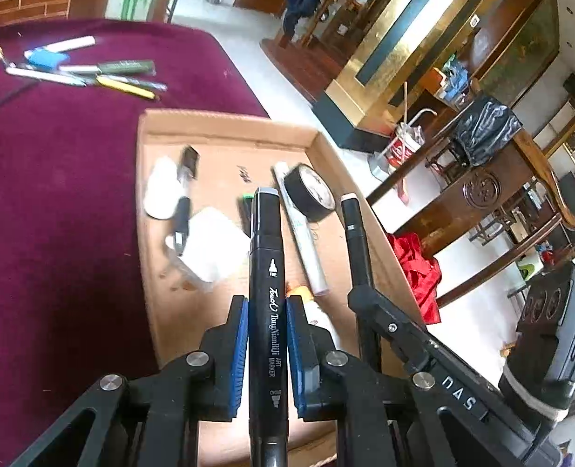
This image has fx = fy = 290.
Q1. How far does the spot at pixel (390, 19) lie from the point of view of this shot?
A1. ~147.7 centimetres

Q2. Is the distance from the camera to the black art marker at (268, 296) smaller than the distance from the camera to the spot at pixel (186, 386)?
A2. no

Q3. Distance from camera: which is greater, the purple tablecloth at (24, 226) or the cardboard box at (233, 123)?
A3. the cardboard box

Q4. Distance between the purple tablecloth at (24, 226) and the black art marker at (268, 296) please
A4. ~20.0 centimetres

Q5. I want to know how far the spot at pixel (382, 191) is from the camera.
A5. ~80.7 centimetres

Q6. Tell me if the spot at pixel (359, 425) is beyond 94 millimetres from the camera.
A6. no

